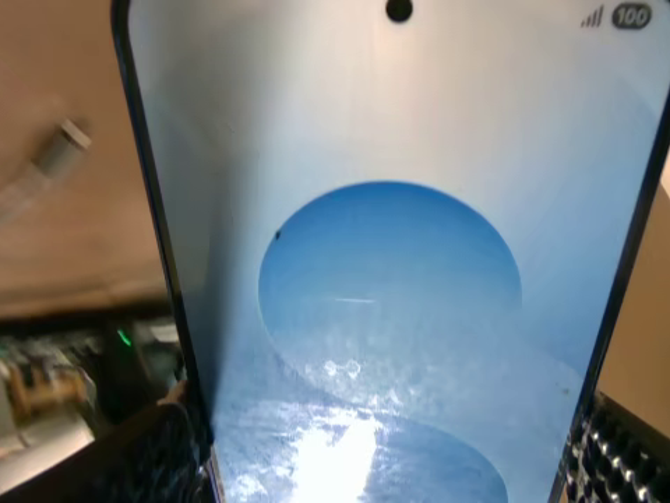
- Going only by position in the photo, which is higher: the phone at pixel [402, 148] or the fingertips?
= the phone at pixel [402, 148]
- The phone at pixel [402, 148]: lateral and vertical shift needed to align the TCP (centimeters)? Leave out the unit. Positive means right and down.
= +0.3, -5.6
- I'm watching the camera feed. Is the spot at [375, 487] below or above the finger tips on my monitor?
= below
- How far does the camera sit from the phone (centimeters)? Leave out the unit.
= 6.9
